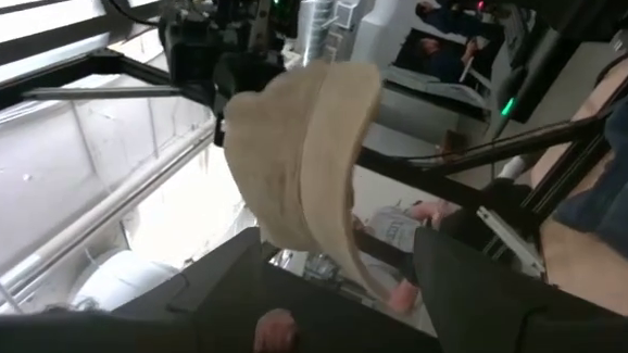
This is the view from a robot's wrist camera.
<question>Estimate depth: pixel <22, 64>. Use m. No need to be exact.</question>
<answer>It's about 1.14 m away.</answer>
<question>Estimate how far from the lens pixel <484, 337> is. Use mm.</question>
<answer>Around 73 mm.</answer>
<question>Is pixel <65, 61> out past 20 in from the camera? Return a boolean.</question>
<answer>true</answer>
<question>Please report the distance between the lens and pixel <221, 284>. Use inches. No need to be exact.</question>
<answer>Approximately 3 in.</answer>
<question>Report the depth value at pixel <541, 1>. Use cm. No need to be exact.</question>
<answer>About 49 cm.</answer>
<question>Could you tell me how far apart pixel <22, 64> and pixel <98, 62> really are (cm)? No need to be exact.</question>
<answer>~57 cm</answer>
